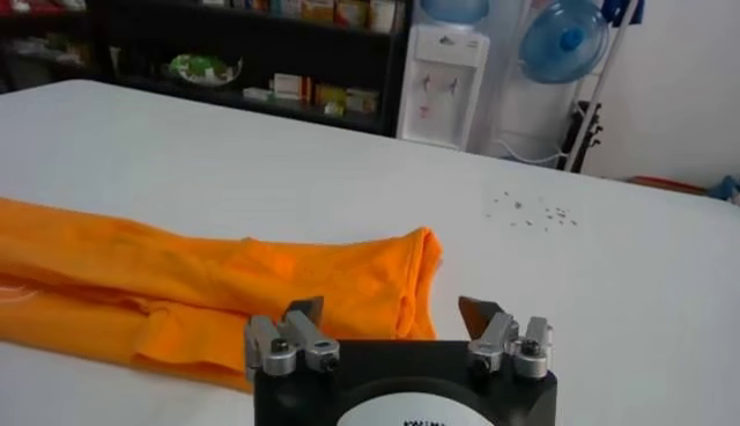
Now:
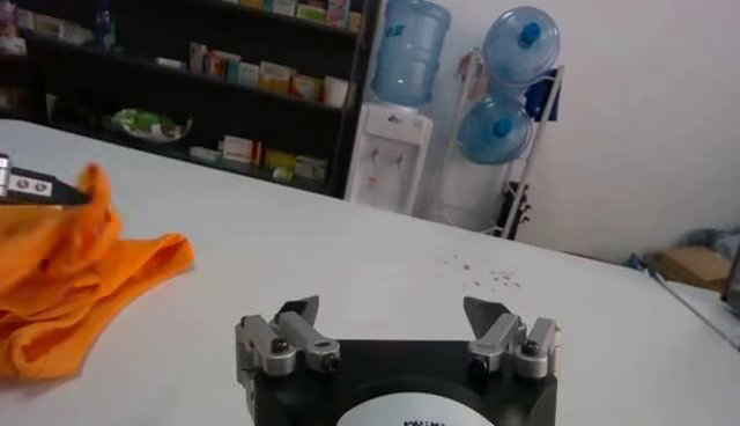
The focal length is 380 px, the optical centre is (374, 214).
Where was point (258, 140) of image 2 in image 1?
[307, 76]
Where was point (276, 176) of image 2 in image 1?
[328, 112]
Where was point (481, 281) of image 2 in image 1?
[533, 221]
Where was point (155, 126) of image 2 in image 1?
[208, 70]
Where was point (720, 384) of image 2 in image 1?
out of view
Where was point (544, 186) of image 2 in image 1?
[617, 103]
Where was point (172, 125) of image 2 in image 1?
[224, 68]
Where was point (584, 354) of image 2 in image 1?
[643, 298]
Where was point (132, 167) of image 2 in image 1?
[186, 119]
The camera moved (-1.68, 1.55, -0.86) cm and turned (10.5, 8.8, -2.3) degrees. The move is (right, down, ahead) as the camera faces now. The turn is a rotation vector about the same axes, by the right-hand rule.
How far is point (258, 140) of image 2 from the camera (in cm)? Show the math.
Match in image 1: (307, 76)
Lens distortion: small
With the camera's turn undone = (307, 76) rotated by (-10.5, -8.8, 2.3) degrees = (254, 143)
Parallax in x = 254 - 258 = -4 px, too small to triangulate
Depth ≈ 197.1 cm
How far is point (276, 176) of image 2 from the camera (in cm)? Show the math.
Match in image 1: (328, 112)
Lens distortion: small
With the camera's turn undone = (328, 112) rotated by (-10.5, -8.8, 2.3) degrees = (272, 179)
Parallax in x = 272 - 276 = -4 px, too small to triangulate
Depth ≈ 175.6 cm
